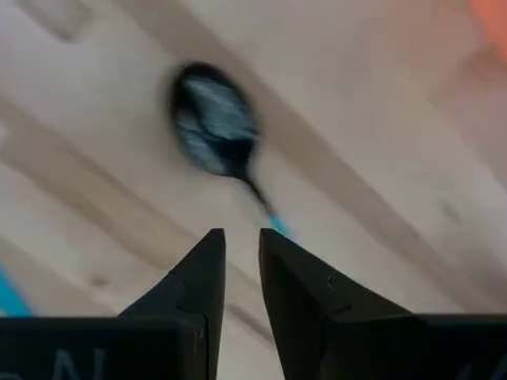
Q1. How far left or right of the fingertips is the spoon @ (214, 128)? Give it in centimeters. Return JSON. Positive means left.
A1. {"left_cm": 1.1}

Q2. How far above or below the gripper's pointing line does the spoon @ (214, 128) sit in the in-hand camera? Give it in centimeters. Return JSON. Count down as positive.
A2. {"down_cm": -2.8}

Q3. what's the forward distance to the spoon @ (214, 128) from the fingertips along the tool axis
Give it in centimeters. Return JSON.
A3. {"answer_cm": 5.0}

